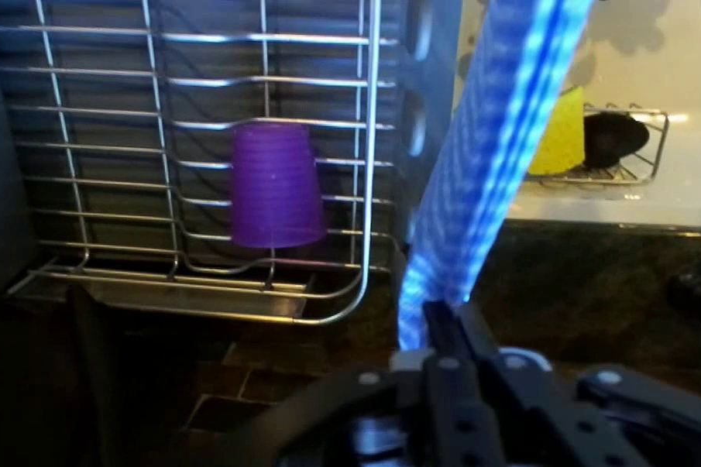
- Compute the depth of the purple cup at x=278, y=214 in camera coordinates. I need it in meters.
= 0.414
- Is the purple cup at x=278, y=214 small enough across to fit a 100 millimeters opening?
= yep
